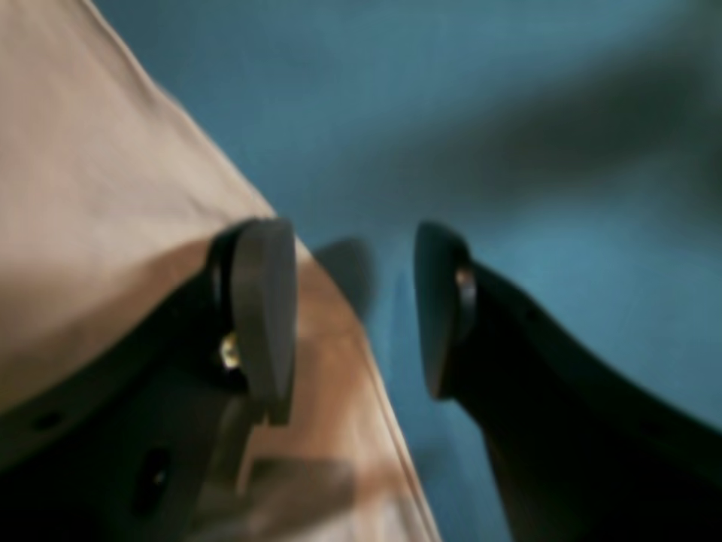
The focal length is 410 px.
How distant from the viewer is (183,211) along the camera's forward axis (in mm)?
136

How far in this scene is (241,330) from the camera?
0.09m

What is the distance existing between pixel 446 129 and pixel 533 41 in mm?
40

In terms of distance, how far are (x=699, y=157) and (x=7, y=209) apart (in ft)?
0.76

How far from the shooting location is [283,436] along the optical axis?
5.58 inches

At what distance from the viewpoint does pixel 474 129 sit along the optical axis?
0.14m

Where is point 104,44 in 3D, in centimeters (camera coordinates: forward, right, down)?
(13.1, -8.3, -7.3)

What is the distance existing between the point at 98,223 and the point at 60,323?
0.122 feet

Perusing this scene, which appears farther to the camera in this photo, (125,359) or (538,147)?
(538,147)

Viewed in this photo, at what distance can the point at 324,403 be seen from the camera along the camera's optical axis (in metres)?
0.14

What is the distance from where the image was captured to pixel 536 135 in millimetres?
137

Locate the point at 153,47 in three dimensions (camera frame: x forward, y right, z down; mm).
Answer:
(133, -68, -73)

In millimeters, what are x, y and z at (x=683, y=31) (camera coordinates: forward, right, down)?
(136, 106, -79)

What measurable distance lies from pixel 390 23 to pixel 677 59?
95 millimetres

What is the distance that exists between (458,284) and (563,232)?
7.5 cm

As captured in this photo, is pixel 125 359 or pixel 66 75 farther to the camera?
pixel 66 75

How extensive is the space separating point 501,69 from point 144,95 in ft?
0.38

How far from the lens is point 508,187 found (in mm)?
138

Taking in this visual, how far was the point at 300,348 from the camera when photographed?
0.14 metres

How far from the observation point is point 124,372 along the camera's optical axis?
6.4 centimetres

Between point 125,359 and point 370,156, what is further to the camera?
point 370,156
